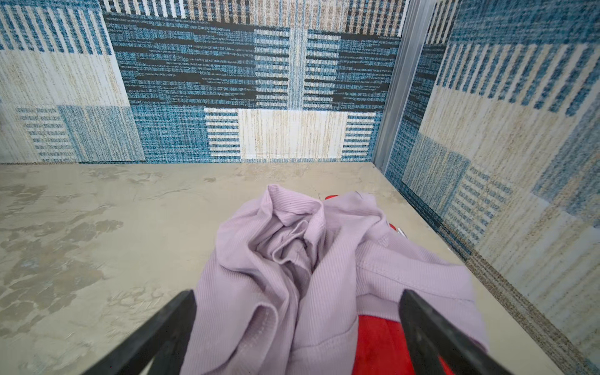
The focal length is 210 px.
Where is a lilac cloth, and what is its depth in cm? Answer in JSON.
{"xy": [292, 259], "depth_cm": 15.6}
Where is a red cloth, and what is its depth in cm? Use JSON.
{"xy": [378, 344], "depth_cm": 13.9}
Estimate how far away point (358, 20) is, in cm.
41.4
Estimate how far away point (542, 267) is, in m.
0.247
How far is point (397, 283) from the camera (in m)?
0.161
